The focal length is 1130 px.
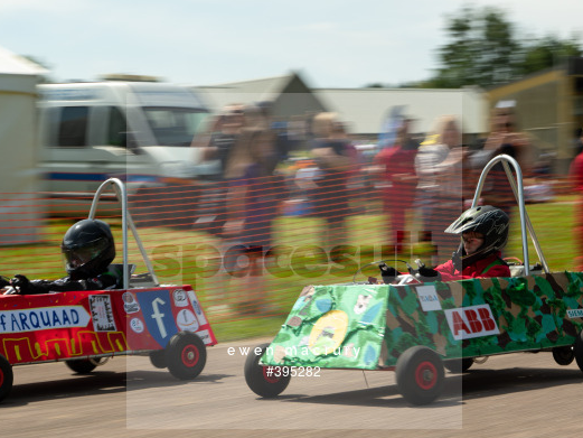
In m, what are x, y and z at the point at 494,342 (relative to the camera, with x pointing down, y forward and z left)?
(0.87, 7.99, -1.43)

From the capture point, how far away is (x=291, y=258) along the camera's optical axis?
14.1 meters

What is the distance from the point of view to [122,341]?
9277mm

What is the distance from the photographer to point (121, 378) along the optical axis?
978 centimetres

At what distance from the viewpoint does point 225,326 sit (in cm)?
1257

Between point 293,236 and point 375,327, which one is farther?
point 293,236

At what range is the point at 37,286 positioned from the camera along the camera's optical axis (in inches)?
360

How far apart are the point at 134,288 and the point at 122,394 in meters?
1.15

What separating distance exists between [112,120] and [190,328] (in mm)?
10348

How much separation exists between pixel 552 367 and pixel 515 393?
139 centimetres

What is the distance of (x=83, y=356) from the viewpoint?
29.5ft

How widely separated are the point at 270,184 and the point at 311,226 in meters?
1.14

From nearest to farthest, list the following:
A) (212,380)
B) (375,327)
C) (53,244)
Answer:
1. (375,327)
2. (212,380)
3. (53,244)

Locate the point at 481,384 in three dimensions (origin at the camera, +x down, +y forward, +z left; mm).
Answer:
(1229, 8379, -1412)

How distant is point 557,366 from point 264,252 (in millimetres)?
5059

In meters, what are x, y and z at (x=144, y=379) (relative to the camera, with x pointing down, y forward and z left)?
(1.37, 9.65, 1.25)

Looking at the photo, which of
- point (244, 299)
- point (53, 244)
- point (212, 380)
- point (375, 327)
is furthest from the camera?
point (53, 244)

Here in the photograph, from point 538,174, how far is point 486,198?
540 inches

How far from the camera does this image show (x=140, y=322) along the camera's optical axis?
30.9ft

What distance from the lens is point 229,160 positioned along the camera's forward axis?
13310mm

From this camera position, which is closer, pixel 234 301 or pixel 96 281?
pixel 96 281

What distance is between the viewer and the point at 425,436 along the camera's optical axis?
6.49 meters

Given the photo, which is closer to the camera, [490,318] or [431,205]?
[490,318]
